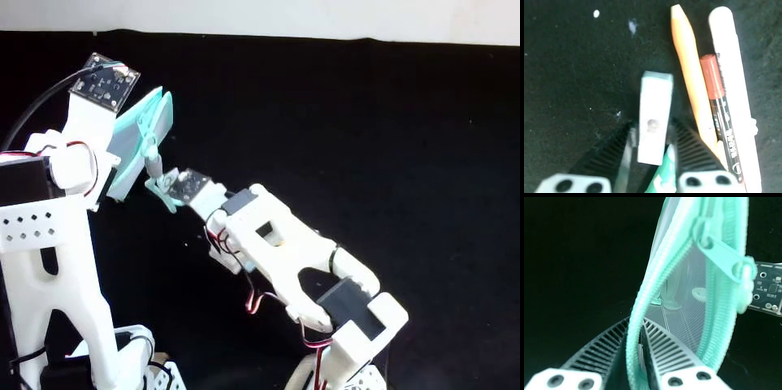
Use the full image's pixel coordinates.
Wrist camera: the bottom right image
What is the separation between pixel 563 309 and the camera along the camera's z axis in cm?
29.7

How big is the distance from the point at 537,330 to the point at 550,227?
0.169 m

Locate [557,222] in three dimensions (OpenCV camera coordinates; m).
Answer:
(-0.141, -0.107, 0.286)

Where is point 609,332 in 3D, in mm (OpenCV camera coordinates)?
(-24, 25, 112)

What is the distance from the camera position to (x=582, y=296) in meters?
0.289

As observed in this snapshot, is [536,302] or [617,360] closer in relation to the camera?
[617,360]

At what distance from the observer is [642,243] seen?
10.45 inches

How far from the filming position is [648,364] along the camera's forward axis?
9.7 cm

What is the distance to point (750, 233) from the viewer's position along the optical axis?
0.780 feet

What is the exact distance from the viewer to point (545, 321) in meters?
0.304

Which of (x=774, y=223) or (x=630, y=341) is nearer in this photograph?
(x=630, y=341)

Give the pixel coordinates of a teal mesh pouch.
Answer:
(685, 318)

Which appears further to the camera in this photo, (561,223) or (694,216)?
(561,223)

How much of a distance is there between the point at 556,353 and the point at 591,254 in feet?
0.566

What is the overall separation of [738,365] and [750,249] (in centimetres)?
15.9

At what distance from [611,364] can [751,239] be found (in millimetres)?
237

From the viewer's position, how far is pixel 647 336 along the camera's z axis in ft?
0.346

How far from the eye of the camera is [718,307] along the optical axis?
0.103 metres
